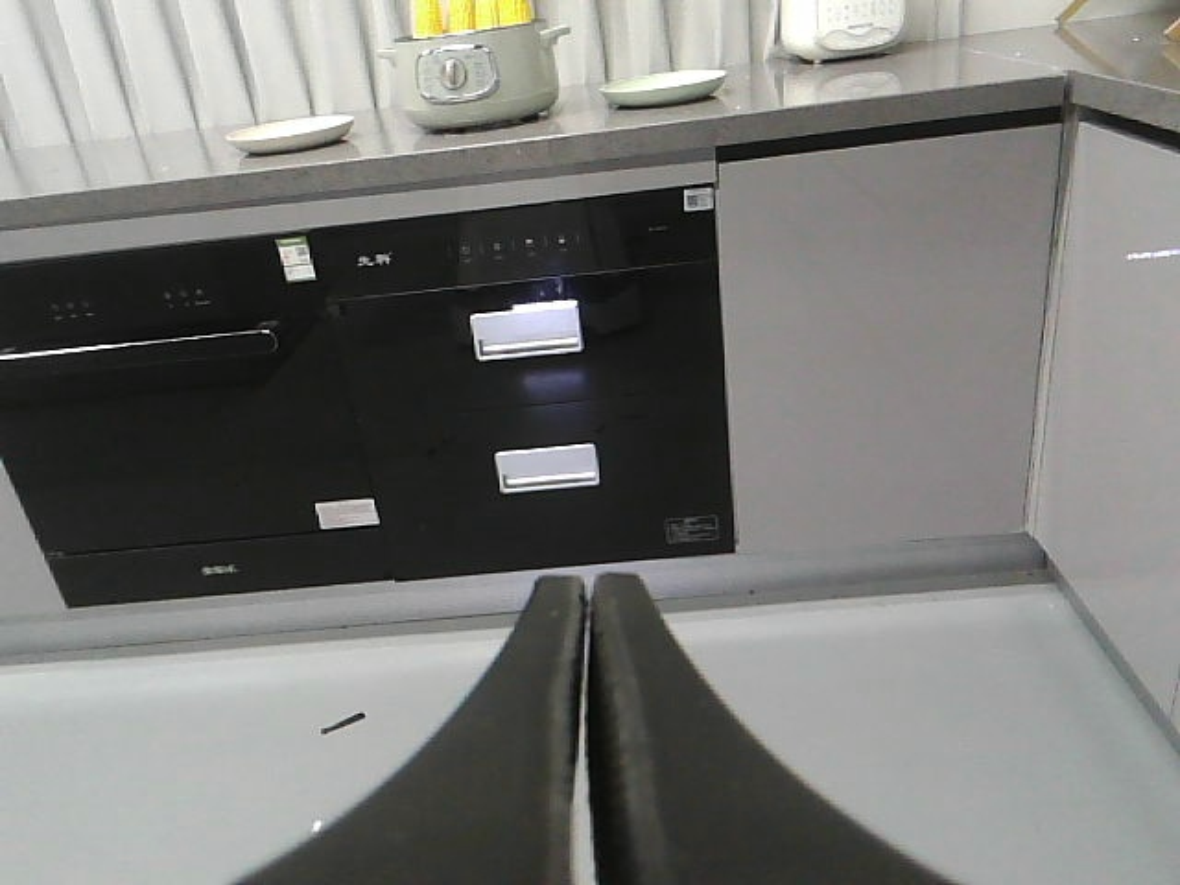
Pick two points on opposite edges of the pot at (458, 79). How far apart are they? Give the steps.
Physical span ≈ 23.6 cm
Edge pixels: (397, 87), (555, 68)
Span in the image = sqrt((555 - 397)^2 + (87 - 68)^2) = 159 px
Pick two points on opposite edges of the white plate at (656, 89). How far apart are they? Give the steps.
Physical span ≈ 17.8 cm
Edge pixels: (604, 97), (723, 80)
Span in the image = sqrt((723 - 604)^2 + (97 - 80)^2) = 120 px
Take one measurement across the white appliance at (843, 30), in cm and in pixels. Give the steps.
Physical span ≈ 20.8 cm
Edge pixels: (780, 30), (900, 30)
Span in the image = 900 - 780 = 120 px
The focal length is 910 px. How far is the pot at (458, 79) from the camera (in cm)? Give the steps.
Depth = focal length * physical span / span in the image = 910 * 23.6 / 159 = 135.1 cm
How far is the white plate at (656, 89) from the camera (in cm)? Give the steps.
Depth = focal length * physical span / span in the image = 910 * 17.8 / 120 = 135.0 cm
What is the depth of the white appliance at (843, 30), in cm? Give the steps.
Depth = focal length * physical span / span in the image = 910 * 20.8 / 120 = 157.7 cm
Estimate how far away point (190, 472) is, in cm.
149.3
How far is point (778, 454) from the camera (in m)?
1.454
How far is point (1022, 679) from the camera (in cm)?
133.6
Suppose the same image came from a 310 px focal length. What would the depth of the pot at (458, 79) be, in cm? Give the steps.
Depth = focal length * physical span / span in the image = 310 * 23.6 / 159 = 46.0 cm
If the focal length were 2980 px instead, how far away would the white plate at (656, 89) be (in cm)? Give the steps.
Depth = focal length * physical span / span in the image = 2980 * 17.8 / 120 = 442.0 cm
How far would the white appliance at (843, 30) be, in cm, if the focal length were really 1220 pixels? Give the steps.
Depth = focal length * physical span / span in the image = 1220 * 20.8 / 120 = 211.5 cm
